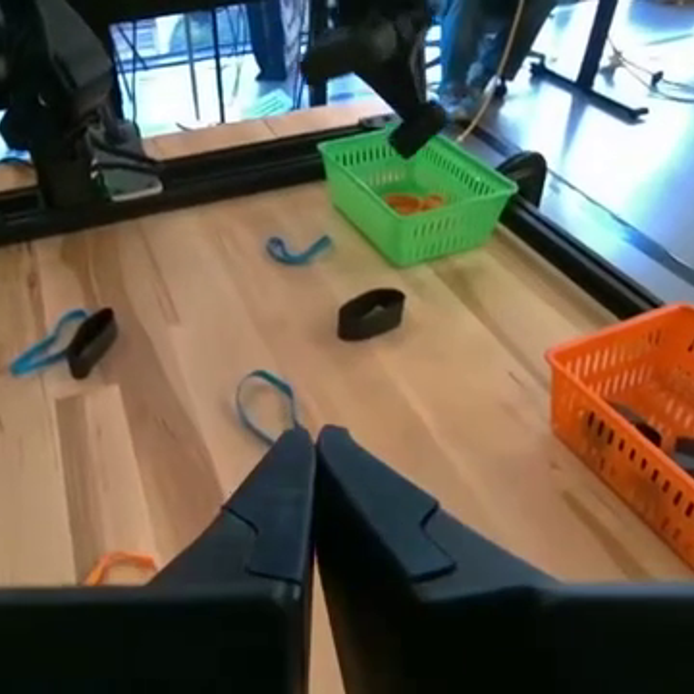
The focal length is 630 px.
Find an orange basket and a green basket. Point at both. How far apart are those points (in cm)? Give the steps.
Orange basket: pixel (667, 365), depth ≈ 39.6 cm
Green basket: pixel (463, 232), depth ≈ 51.4 cm
Offset in the image plane ≈ 14.1 cm
Depth offset = 51.4 − 39.6 = 11.8 cm
Distance = √(offset in the image plane² + depth offset²) = √(14.1² + 11.8²) = 18.4 cm
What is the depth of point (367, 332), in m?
0.454
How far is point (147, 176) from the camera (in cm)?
62.0
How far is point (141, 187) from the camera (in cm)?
60.8
